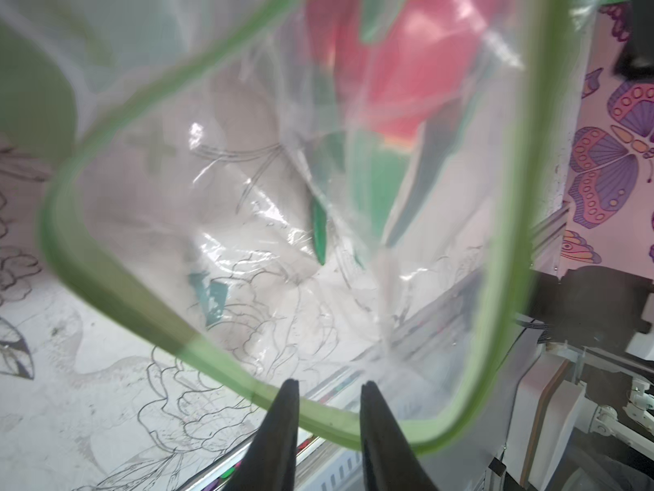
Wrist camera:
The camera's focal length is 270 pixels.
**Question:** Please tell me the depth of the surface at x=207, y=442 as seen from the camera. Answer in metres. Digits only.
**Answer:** 0.189

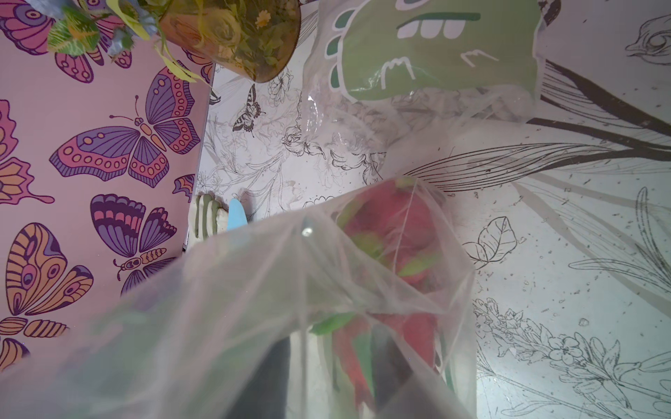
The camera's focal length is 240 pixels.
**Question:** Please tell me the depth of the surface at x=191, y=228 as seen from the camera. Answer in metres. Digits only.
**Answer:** 0.508

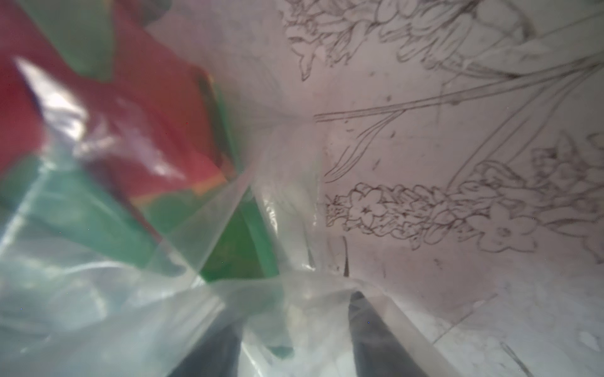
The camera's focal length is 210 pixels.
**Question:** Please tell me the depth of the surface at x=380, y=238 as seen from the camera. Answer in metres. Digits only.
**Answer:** 0.106

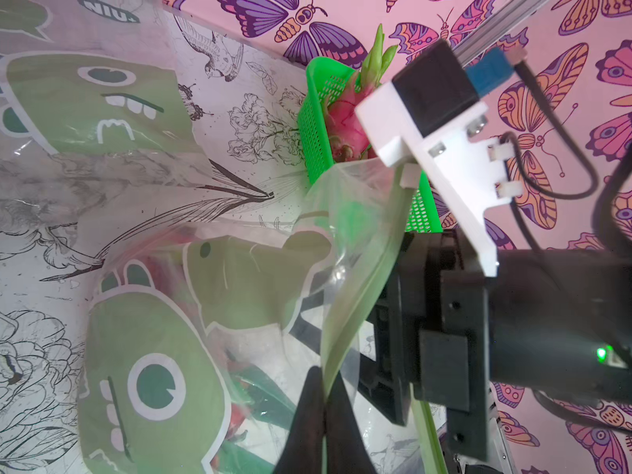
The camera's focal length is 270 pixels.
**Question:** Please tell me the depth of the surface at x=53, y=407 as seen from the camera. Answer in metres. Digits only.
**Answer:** 0.238

